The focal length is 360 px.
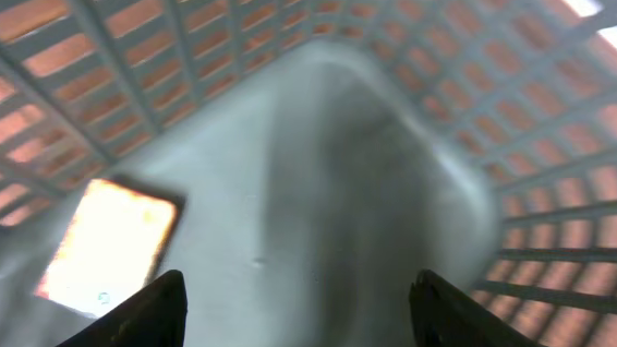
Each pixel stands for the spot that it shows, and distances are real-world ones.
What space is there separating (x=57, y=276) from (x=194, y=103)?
13.4 centimetres

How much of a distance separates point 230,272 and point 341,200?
0.319 ft

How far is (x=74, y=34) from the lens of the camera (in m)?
0.142

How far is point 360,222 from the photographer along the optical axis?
0.893 feet

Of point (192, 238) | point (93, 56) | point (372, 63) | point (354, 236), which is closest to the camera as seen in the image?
point (93, 56)

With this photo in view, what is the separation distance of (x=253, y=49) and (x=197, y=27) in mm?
61

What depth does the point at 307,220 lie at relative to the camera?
10.42 inches

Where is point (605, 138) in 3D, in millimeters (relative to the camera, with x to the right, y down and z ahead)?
(167, -20, 203)

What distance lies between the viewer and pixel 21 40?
0.422 feet

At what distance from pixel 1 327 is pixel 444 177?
324 mm

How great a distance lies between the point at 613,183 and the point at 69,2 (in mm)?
287

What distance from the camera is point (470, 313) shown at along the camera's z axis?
0.069 m

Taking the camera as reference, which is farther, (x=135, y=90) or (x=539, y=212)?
(x=539, y=212)

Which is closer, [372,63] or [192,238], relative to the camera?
[192,238]

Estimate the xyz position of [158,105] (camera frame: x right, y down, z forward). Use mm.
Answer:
(-95, -43, 220)

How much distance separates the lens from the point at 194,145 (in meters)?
0.260

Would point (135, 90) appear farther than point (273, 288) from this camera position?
No

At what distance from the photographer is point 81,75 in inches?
6.33

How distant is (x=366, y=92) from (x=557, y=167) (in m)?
0.147

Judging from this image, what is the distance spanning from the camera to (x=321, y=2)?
0.256 meters

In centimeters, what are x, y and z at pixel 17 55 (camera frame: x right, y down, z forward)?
(-11.4, -4.6, 13.2)

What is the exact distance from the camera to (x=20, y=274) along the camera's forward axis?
0.217 meters

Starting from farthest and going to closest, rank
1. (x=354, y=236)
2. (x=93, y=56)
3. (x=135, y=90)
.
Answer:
(x=354, y=236) → (x=135, y=90) → (x=93, y=56)
